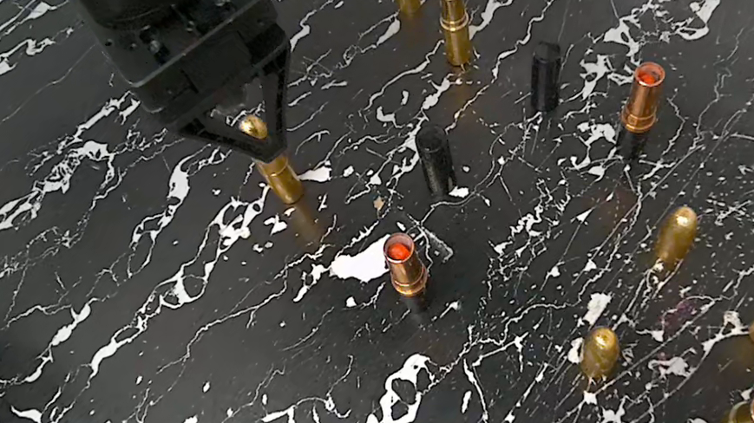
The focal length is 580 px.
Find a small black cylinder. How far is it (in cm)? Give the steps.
Pixel: (429, 141)
Opposite edges: (427, 128), (447, 194)
Span in pixels = √((447 − 427)² + (194 − 128)²) = 69 px
Actual span ≈ 4.3 cm
Distance from the camera = focal length × actual span / span in pixels = 580 × 4.3 / 69 = 36.1 cm
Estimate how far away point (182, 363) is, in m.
0.350
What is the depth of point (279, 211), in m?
0.391
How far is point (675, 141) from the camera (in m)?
0.384
